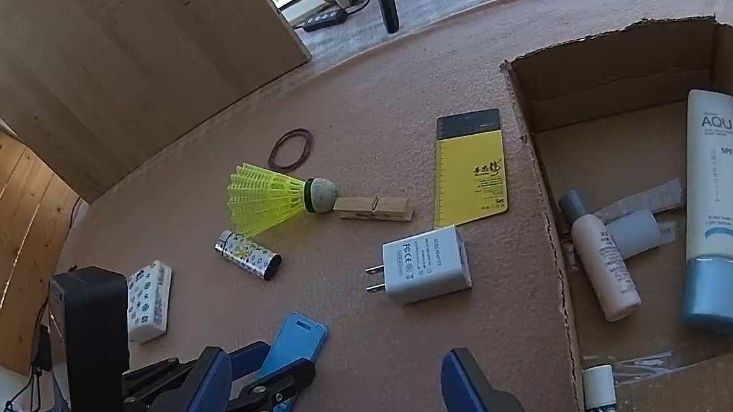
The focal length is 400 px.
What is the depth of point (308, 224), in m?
0.318
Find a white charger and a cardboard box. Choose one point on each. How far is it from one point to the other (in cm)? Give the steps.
White charger: pixel (427, 264), depth ≈ 21.9 cm
Cardboard box: pixel (601, 105), depth ≈ 20.0 cm
Difference in the image plane ≈ 15.7 cm
Depth difference = 21.9 − 20.0 = 1.9 cm
Total distance = √(difference in the image plane² + depth difference²) = √(15.7² + 1.9²) = 15.8 cm
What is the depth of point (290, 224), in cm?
32.9
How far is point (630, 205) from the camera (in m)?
0.177
